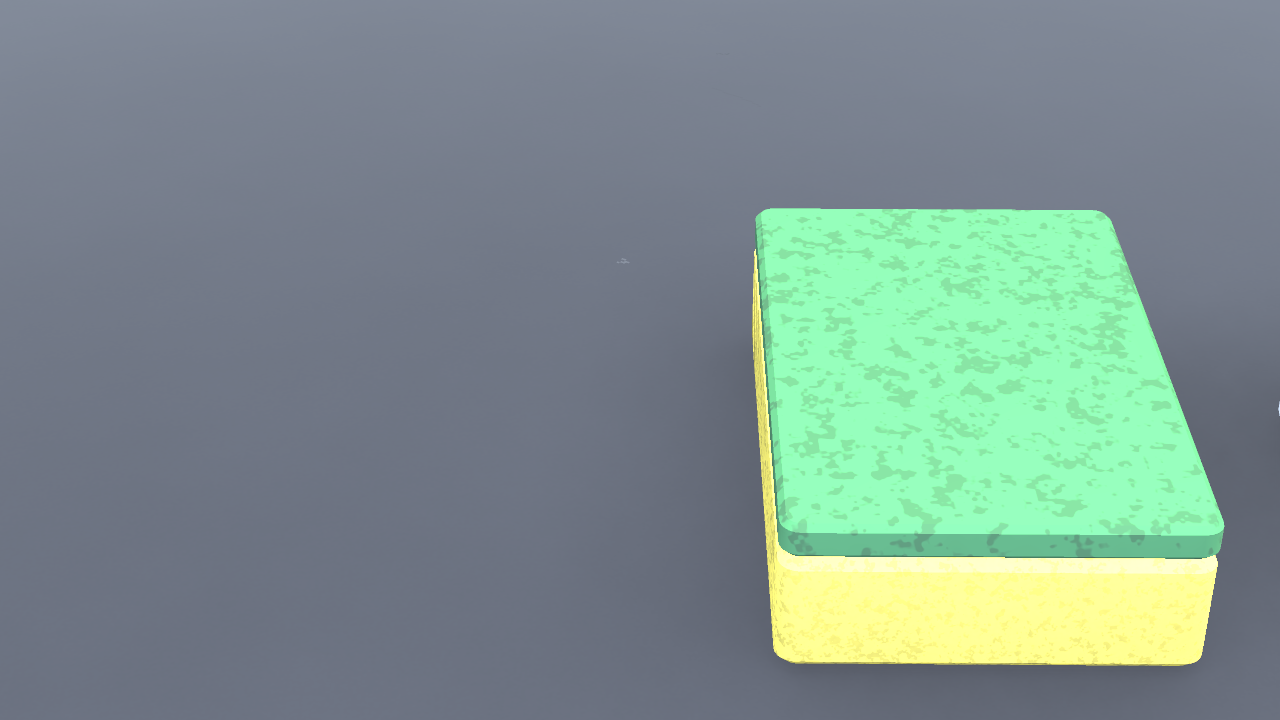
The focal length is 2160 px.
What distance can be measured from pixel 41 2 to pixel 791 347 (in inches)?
10.98

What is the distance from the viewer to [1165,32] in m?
0.54

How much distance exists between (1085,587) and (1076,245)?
87mm

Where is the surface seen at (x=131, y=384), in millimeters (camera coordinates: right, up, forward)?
(-93, -4, 398)

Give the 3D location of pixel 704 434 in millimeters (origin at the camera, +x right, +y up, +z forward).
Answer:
(11, -13, 384)

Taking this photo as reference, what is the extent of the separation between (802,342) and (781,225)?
0.04 m

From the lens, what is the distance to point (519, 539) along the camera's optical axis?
14.06 inches

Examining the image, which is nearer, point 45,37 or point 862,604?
point 862,604

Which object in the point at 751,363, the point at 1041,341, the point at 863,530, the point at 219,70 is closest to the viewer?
the point at 863,530

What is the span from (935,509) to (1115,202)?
162mm

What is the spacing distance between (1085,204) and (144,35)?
9.23 inches

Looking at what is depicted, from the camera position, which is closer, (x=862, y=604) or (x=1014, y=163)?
(x=862, y=604)

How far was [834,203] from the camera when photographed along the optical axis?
45.9cm

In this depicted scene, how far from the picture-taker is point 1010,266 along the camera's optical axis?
0.38 meters

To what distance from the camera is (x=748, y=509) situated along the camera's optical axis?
0.36 meters

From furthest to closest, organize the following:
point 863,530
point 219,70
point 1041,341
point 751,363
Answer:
point 219,70 > point 751,363 > point 1041,341 > point 863,530

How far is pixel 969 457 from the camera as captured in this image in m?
0.33

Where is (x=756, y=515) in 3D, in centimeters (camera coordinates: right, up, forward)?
(2.0, -2.6, 36.3)

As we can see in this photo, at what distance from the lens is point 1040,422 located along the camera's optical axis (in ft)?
1.11

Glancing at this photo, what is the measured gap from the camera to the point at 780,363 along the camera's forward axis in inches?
13.88

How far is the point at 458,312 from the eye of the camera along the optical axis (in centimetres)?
42.0

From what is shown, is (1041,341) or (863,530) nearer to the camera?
(863,530)

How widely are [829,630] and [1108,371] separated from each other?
0.07 m
